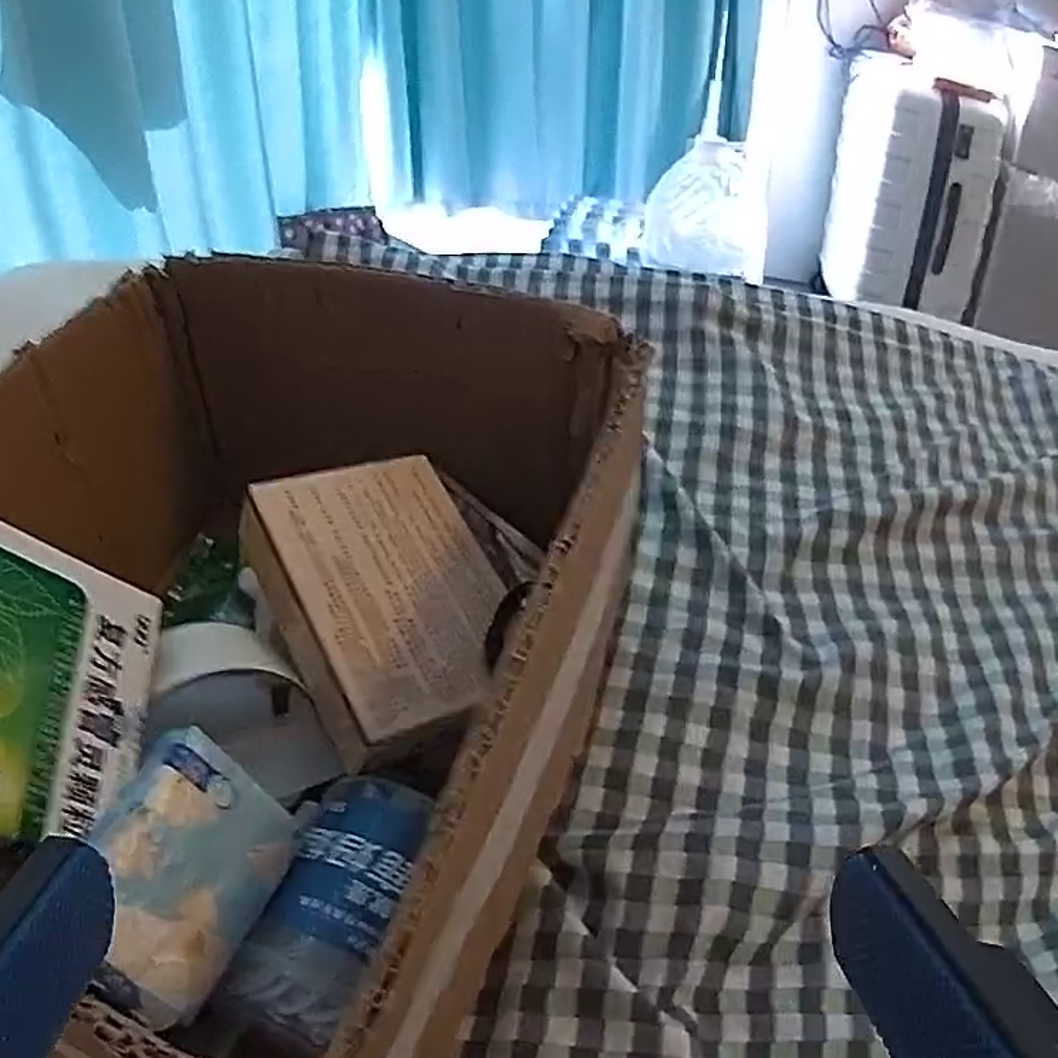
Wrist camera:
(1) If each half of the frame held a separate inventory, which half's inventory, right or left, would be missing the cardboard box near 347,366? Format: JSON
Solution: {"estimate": "right"}
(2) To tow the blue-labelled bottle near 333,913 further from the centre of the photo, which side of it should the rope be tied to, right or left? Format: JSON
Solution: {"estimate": "left"}
